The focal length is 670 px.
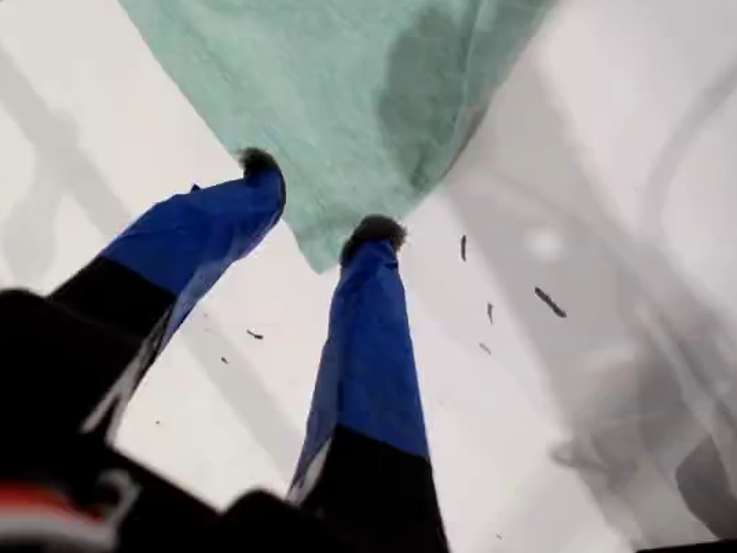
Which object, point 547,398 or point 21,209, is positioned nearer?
point 547,398

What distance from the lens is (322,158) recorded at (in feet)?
0.984

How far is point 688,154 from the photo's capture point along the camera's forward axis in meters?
0.232

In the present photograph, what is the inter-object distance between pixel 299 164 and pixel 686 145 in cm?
15.7

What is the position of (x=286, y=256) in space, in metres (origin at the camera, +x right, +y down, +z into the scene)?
(-0.040, -0.010, 0.328)

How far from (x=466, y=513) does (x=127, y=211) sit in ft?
0.790

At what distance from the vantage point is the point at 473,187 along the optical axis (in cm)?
27.1

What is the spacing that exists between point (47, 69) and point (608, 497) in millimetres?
352

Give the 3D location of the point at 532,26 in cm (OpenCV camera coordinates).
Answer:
(5.7, -8.8, 24.0)

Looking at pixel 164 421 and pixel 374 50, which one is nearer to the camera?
pixel 374 50

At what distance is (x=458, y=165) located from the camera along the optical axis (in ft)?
0.890

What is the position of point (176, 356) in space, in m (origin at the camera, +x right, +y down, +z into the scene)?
(-0.113, 0.048, 0.394)

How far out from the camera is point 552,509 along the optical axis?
0.308 metres

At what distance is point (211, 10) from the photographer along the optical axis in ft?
0.983

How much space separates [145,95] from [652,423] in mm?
276

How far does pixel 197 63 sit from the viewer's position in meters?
0.314

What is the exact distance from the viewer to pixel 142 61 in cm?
33.0

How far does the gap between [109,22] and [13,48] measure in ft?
0.262

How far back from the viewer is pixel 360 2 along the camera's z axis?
0.266 m

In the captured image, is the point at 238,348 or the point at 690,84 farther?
the point at 238,348

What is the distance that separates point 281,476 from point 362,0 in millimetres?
258
